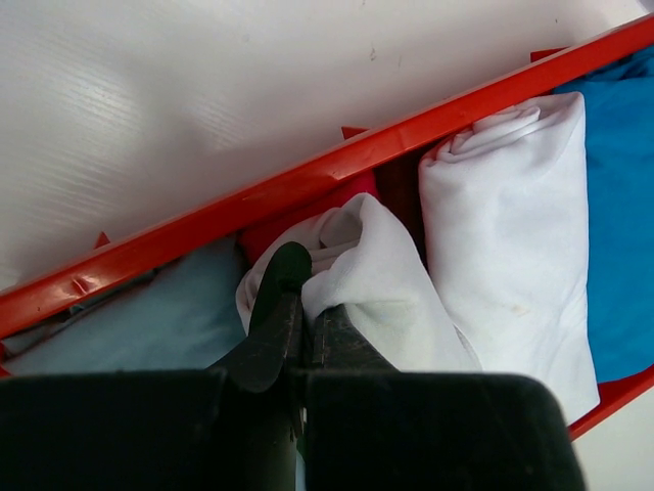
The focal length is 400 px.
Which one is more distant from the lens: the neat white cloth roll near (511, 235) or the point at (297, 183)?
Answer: neat white cloth roll near (511, 235)
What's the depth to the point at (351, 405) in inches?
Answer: 1.3
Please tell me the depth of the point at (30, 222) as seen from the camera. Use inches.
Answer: 7.9
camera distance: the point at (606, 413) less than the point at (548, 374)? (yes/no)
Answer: No
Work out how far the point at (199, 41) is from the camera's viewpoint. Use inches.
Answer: 8.0
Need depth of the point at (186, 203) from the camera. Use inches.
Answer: 8.9
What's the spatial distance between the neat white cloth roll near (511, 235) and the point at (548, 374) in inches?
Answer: 4.6
